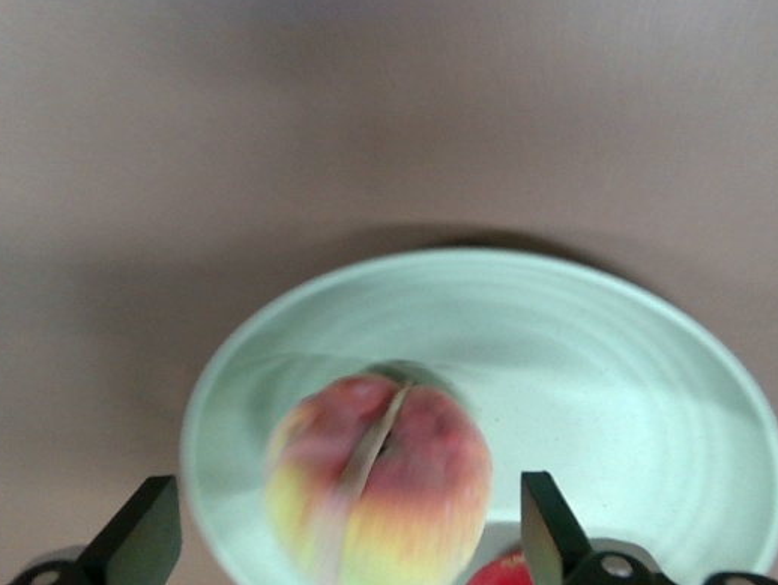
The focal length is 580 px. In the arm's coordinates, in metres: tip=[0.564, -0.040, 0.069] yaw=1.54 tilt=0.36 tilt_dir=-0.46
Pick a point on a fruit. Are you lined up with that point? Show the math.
Fruit: pixel (377, 463)
Spot straight below the gripper: (370, 415)
Error right in the image ≈ 0.004 m
Error up in the image ≈ -0.008 m
Image right, in the arm's axes = (cos(yaw), sin(yaw)) = (cos(1.54), sin(1.54)) = (0.031, 1.000)
Image up, in the arm's axes = (-sin(yaw), cos(yaw)) = (-1.000, 0.031)
Move = error right × image right + error up × image up = 0.004 × (0.031, 1.000) + (-0.008) × (-1.000, 0.031) = (0.008, 0.004) m
Goal = tip + move = (0.564, -0.040) + (0.008, 0.004) = (0.572, -0.036) m
Distance to move = √(0.008² + 0.004²) = 0.009 m
Lined up (within 0.02 m)? 0.009 < 0.02, so yes
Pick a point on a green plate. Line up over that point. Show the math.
Green plate: pixel (588, 381)
Spot straight below the gripper: (370, 415)
Error right in the image ≈ 0.076 m
Error up in the image ≈ -0.005 m (measured parallel to the ground, though from here the point appears above the landing spot)
Image right, in the arm's axes = (cos(yaw), sin(yaw)) = (cos(1.54), sin(1.54)) = (0.031, 1.000)
Image up, in the arm's axes = (-sin(yaw), cos(yaw)) = (-1.000, 0.031)
Move = error right × image right + error up × image up = 0.076 × (0.031, 1.000) + (-0.005) × (-1.000, 0.031) = (0.007, 0.076) m
Goal = tip + move = (0.564, -0.040) + (0.007, 0.076) = (0.571, 0.036) m
Distance to move = √(0.007² + 0.076²) = 0.076 m
Lined up before moving (within 0.02 m)? 0.076 ≥ 0.02, so no
